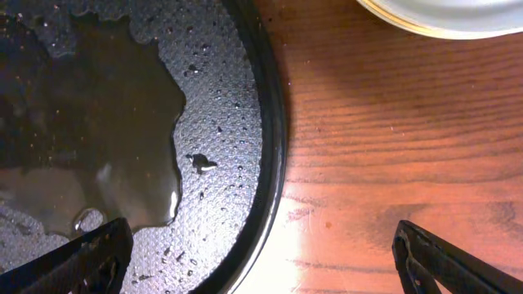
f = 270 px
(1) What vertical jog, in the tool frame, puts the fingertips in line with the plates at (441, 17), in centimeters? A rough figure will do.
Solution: up: 8 cm
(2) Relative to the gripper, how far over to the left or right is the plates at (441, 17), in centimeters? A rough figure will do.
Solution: right: 10 cm
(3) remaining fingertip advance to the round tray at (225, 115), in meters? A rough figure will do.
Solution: 0.10 m
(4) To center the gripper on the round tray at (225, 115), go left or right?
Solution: left
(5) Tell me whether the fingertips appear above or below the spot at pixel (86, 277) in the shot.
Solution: above
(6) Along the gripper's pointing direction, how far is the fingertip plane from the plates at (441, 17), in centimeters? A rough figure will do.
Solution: 8 cm
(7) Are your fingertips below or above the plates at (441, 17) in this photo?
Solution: below
